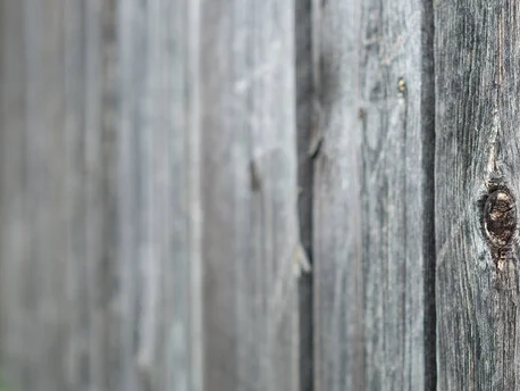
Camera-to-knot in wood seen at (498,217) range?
0.455 metres
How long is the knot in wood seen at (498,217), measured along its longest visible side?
0.026 metres
